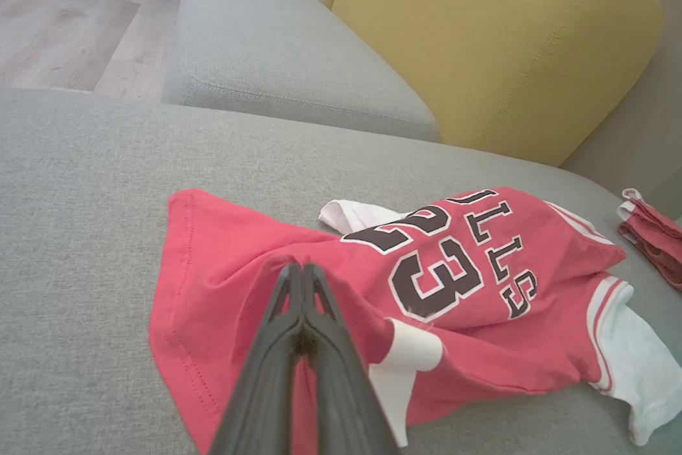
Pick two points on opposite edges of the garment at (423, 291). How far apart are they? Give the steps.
Physical size ≈ 13.8 cm
Edges: (422, 207), (427, 420)
Size in pixels = sqrt((427 - 422)^2 + (420 - 207)^2) = 213 px
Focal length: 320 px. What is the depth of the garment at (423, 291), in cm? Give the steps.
Depth = focal length * physical size / size in pixels = 320 * 13.8 / 213 = 20.7 cm
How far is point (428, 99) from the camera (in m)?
0.774
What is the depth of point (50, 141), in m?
0.267
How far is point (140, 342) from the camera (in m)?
0.172
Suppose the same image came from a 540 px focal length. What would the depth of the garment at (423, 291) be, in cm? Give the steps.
Depth = focal length * physical size / size in pixels = 540 * 13.8 / 213 = 35.0 cm
